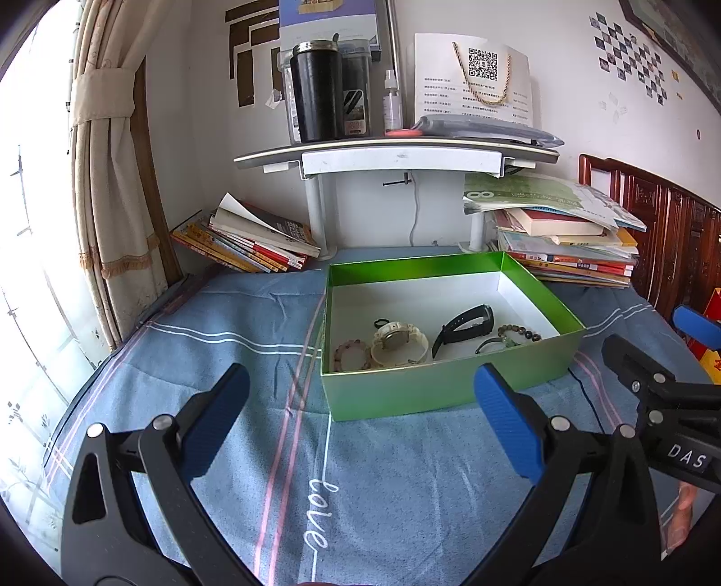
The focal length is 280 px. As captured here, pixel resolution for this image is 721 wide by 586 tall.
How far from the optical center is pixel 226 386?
0.267 feet

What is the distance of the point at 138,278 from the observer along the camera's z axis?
393mm

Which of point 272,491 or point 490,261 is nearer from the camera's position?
point 272,491

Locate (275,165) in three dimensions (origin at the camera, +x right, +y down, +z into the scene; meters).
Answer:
(-0.115, -0.163, 0.338)

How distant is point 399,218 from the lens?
630mm

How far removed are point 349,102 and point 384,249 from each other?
0.339m

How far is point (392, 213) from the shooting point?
0.626m

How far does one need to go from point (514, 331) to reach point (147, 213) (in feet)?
2.123

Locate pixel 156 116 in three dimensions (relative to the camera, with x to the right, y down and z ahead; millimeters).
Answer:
(-451, -373, 399)

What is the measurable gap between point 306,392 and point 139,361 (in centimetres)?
29.1

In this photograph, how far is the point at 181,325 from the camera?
404mm

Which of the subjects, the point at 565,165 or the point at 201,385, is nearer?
the point at 201,385

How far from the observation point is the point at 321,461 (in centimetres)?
21.2

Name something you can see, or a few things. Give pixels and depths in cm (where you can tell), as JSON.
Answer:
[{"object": "black watch", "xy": [464, 327], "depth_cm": 35.6}, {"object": "green box", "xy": [433, 388], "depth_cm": 23.1}, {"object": "dark bead bracelet", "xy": [522, 331]}, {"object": "pink bead bracelet", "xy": [349, 356]}, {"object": "blue cloth", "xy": [232, 356]}, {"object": "white watch", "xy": [399, 345], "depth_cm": 31.6}]

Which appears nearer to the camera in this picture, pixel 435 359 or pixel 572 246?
pixel 435 359

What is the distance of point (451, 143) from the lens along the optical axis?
0.286 metres

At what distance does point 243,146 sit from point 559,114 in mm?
784

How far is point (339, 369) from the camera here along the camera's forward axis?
0.308 meters
